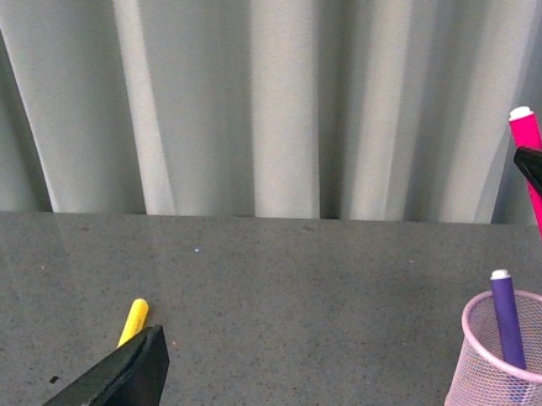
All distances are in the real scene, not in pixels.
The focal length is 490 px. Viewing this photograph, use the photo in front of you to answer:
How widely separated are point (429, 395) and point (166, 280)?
0.972 ft

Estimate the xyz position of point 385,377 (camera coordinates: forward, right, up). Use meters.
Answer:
(0.407, 0.099, -0.150)

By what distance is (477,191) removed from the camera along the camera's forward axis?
62.7 centimetres

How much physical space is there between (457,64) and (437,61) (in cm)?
2.7

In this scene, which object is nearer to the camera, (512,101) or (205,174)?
(512,101)

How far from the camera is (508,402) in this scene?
0.988 ft

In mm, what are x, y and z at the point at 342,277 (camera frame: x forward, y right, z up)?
(542, 80, -83)

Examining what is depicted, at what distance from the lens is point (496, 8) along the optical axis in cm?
52.6

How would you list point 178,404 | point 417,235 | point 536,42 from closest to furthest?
point 178,404, point 536,42, point 417,235

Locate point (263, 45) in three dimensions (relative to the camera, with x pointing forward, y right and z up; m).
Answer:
(0.561, -0.007, 0.173)

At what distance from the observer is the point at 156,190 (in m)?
0.66

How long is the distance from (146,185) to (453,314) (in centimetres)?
41.1

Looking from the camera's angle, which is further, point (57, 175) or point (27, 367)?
point (57, 175)

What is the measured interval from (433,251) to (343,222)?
12.6 centimetres

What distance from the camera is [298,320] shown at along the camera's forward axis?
0.48 metres

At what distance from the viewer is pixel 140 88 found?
580mm

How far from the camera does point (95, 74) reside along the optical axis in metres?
0.61

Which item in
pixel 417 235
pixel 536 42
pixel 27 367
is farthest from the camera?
pixel 417 235

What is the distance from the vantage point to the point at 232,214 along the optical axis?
70.0cm

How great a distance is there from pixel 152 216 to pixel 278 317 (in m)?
0.27

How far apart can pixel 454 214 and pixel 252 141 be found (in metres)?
0.29

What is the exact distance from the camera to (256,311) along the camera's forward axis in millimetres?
489
